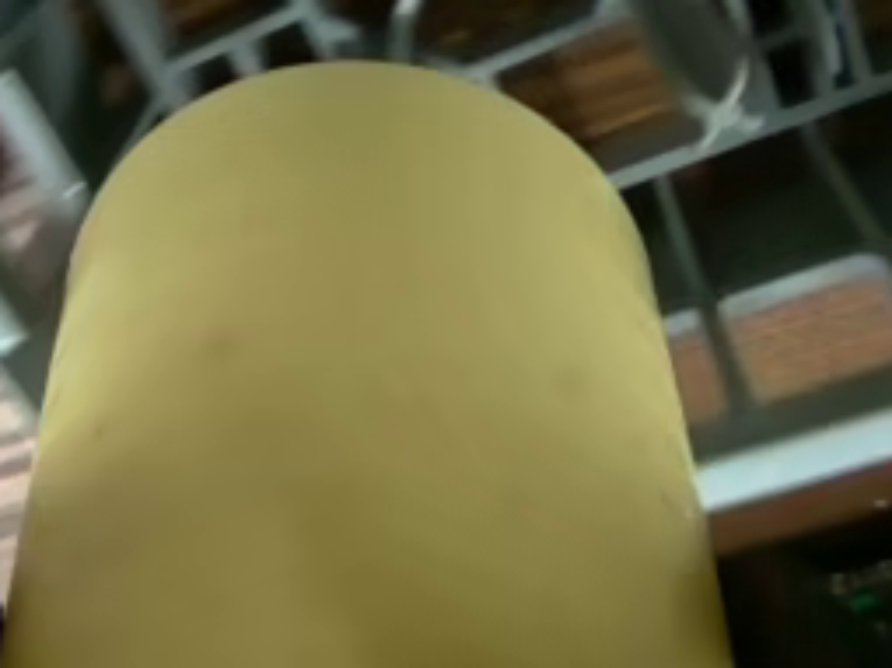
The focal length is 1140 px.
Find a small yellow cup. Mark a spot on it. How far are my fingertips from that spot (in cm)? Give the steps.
Where the fingertips would meet: pixel (368, 609), depth ~ 9.5 cm
Small yellow cup: pixel (365, 372), depth ~ 8.5 cm
Ahead = object depth - fingertip depth = 8.5 - 9.5 = -1.0 cm
Right of the fingertips ~ 0.0 cm
Down from the fingertips ~ -2.1 cm
Total distance = sqrt(ahead**2 + right**2 + down**2) = sqrt((-1.0)**2 + 0.0**2 + (-2.1)**2) = 2.3 cm
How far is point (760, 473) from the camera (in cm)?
17.2
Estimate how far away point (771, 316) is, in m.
0.208
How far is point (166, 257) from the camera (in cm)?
9.7
